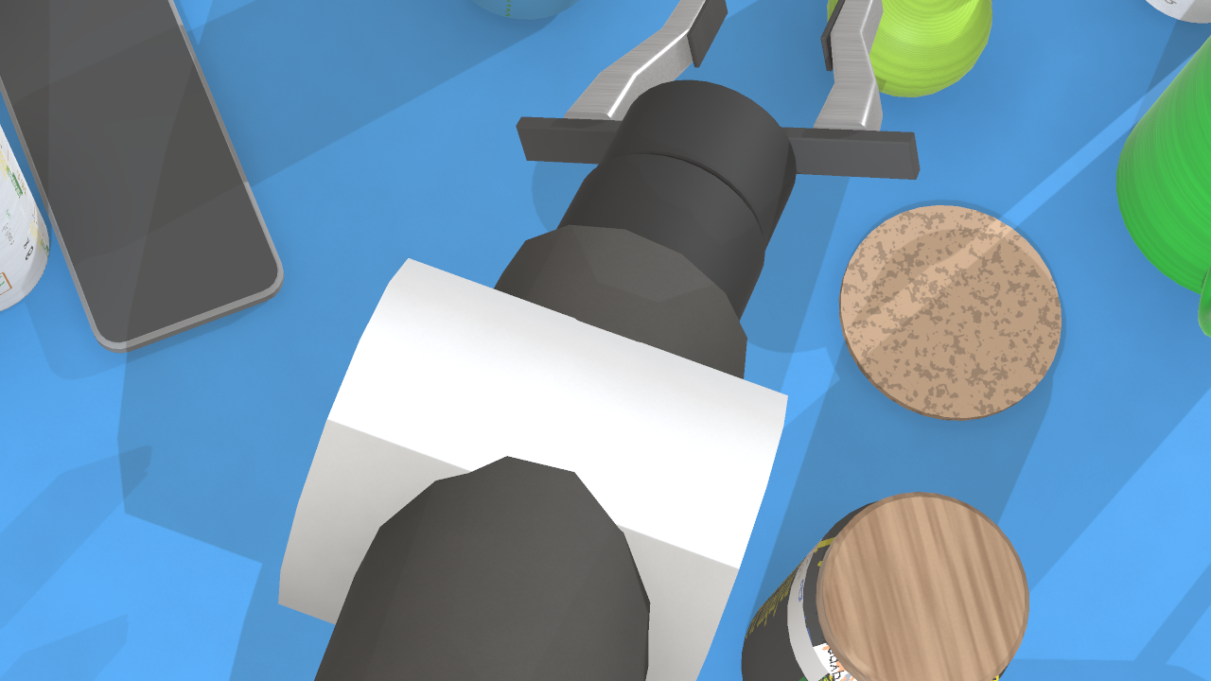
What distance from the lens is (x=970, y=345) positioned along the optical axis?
2.590 feet

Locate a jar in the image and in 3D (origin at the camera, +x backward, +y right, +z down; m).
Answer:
(896, 600), at (-0.609, 0.087, 0.077)

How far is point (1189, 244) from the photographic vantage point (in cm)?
78.2

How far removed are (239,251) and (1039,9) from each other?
34.0 centimetres

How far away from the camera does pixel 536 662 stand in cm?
45.3

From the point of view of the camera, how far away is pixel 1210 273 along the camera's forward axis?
784 mm

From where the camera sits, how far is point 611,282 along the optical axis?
558mm

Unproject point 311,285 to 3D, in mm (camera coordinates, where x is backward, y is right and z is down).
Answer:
(-776, -111, -21)

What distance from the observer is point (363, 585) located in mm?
486

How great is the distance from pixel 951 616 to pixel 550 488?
167mm

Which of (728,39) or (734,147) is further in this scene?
(728,39)

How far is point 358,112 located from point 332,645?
1.188 ft

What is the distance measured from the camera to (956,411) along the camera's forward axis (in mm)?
780

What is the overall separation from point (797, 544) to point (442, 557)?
0.307 metres

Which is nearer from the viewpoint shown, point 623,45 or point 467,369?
point 467,369

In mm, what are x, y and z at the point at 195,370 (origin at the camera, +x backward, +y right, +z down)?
(-761, -153, 11)

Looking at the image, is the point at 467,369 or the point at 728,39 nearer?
the point at 467,369

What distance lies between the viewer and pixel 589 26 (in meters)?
0.821
